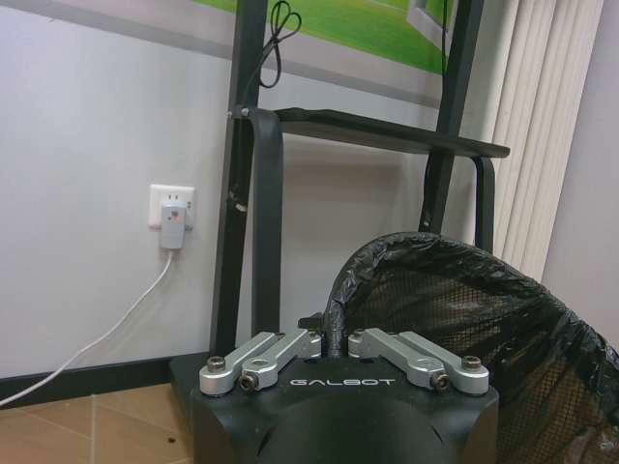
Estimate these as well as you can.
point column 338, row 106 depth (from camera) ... 34.4 inches.
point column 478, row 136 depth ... 36.9 inches.
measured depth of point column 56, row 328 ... 27.8 inches.
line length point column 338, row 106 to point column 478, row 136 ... 14.3 inches.
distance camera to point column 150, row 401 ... 30.0 inches.
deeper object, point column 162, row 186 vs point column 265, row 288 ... Point column 162, row 186.
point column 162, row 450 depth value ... 25.4 inches.
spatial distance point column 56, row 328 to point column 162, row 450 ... 12.0 inches.
